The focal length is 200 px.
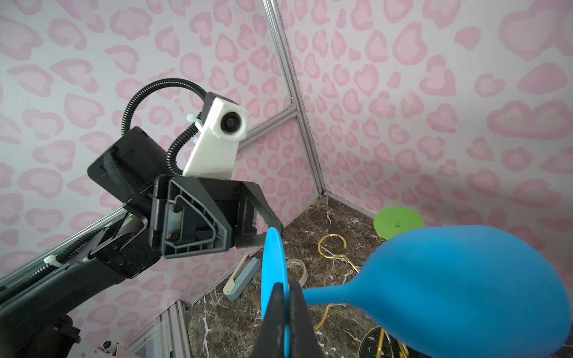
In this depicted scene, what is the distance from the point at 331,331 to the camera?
20.38 inches

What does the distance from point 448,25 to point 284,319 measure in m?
0.510

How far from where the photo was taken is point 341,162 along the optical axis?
0.781 m

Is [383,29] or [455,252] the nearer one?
[455,252]

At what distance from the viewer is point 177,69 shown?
1.855 ft

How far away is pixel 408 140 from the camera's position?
52.2 cm

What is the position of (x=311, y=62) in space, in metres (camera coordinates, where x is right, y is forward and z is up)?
(0.087, 0.643, 0.355)

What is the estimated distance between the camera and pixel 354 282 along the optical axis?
12.9 centimetres

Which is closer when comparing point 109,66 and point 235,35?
point 109,66

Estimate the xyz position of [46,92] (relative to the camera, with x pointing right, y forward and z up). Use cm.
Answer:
(-53.4, 44.9, 18.6)

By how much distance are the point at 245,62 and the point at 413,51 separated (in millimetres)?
476

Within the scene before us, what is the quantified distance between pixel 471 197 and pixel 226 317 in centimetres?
74.9

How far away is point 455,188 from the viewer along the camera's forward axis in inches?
19.08

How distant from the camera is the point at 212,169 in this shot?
0.217m

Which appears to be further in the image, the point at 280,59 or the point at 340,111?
the point at 280,59

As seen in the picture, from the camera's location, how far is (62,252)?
0.258 meters

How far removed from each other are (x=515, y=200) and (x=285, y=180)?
2.188ft
